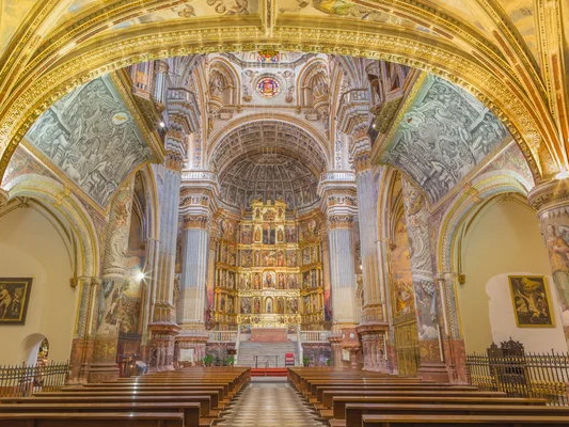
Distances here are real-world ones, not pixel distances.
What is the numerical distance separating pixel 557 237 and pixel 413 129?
16.9 ft

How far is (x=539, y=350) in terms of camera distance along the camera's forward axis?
433 inches

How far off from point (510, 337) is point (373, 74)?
28.4 ft

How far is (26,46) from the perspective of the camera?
707 cm

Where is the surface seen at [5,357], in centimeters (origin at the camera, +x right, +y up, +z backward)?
(-731, -377, -1111)

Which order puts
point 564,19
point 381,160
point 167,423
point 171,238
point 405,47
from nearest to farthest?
point 167,423 → point 564,19 → point 405,47 → point 381,160 → point 171,238

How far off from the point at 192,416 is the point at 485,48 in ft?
25.0

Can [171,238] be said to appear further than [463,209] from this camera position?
Yes

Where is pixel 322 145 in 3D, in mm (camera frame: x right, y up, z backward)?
(2608, 4618, -29486)

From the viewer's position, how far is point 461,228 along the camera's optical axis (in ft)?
37.8

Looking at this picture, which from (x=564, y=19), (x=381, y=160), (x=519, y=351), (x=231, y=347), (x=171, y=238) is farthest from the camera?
(x=231, y=347)

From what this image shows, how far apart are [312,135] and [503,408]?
2660 cm

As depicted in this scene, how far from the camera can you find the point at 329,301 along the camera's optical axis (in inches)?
1238

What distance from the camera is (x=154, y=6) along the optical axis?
767 cm

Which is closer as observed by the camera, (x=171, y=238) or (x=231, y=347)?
(x=171, y=238)

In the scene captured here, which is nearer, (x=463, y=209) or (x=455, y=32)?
(x=455, y=32)

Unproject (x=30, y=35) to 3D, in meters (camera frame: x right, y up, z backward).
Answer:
(-4.23, 2.96, -7.06)

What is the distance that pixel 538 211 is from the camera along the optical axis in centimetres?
710

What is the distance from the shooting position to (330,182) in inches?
1100

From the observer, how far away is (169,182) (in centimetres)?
1896

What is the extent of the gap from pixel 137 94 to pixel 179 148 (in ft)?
28.7

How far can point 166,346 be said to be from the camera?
55.0 feet

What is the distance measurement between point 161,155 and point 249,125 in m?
17.6
